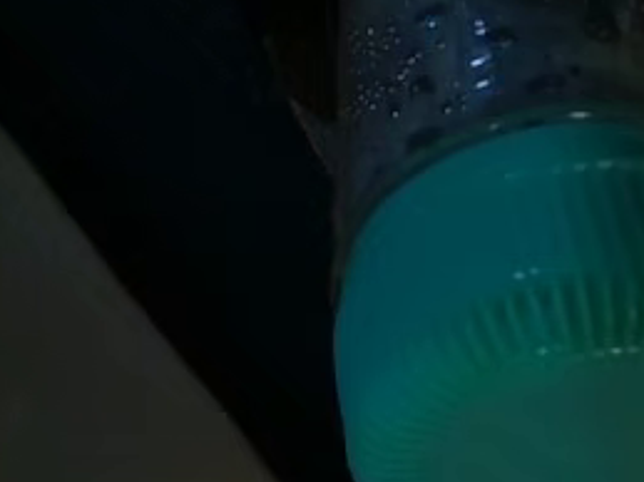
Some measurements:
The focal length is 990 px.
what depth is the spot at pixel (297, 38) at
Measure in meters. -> 0.076 m
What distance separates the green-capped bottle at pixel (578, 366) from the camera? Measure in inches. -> 2.5 in
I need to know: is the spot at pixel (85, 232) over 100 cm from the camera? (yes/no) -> no
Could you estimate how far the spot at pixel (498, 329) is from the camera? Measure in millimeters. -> 66 mm
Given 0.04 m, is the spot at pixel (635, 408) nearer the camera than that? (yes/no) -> no
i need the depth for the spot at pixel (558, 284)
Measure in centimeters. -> 6.5 cm
